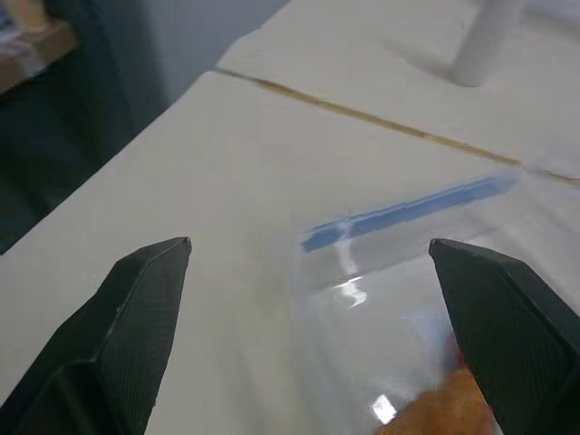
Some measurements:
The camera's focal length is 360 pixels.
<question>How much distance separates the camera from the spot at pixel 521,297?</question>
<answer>6.6 cm</answer>
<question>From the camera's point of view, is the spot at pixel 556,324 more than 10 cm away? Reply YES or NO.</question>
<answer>NO</answer>
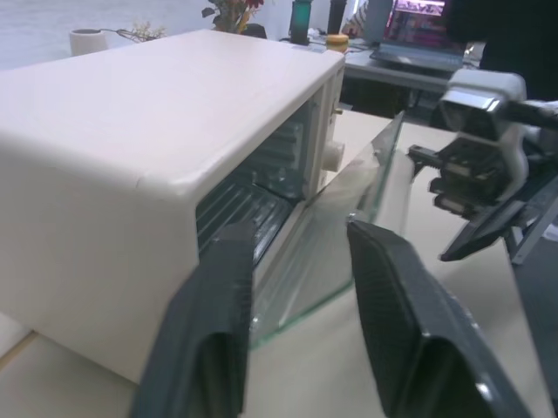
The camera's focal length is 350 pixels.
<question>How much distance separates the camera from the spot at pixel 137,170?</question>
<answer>12.8 cm</answer>
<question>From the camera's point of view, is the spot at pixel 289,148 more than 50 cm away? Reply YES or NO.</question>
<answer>NO</answer>
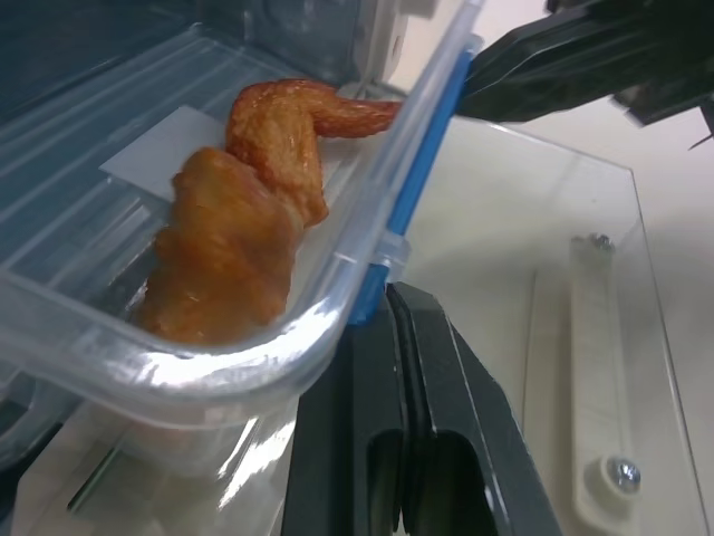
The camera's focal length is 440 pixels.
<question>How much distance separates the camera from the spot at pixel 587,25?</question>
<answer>12.5 cm</answer>
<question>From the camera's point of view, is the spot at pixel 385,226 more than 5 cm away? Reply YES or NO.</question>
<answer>YES</answer>
